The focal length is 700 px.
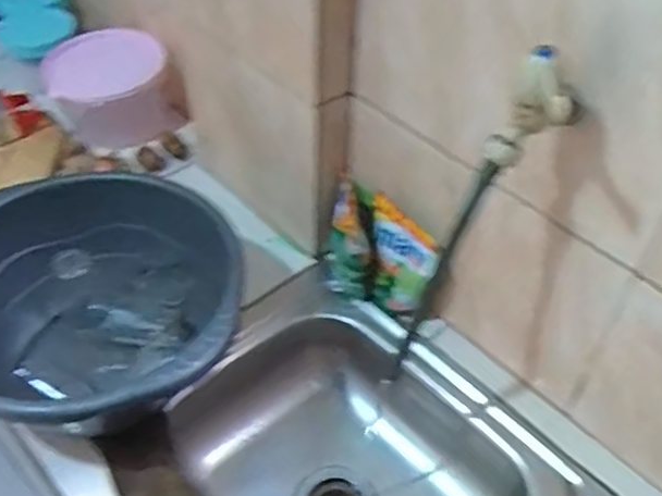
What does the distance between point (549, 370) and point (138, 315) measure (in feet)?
1.664

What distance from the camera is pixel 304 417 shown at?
0.975m

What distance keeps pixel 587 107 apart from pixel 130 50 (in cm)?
81.6

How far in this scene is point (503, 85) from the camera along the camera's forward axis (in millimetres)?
678

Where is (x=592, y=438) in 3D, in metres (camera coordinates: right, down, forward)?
(0.311, 0.226, 0.809)

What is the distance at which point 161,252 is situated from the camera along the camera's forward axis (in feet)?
3.064

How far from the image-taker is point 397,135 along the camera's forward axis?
0.829m

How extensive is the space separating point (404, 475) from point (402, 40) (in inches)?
21.42

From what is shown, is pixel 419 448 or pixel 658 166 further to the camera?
pixel 419 448

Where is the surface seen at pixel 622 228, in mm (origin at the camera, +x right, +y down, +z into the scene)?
(270, -17, 646)

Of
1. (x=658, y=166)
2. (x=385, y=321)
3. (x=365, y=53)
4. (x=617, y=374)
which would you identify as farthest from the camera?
(x=385, y=321)

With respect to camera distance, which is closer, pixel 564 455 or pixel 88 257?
pixel 564 455

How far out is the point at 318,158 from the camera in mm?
918

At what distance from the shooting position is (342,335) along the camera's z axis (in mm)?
969

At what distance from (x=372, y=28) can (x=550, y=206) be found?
0.286m

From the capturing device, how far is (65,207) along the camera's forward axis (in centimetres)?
89.9

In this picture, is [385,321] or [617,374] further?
[385,321]

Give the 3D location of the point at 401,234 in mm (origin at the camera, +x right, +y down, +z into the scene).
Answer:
(87, -16, 867)

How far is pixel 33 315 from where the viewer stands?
911mm

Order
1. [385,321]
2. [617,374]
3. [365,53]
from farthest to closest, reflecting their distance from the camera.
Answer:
[385,321] → [365,53] → [617,374]

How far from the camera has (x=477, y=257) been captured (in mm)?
831

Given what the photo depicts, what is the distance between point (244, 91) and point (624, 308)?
2.012 ft

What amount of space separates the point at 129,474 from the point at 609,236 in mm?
573
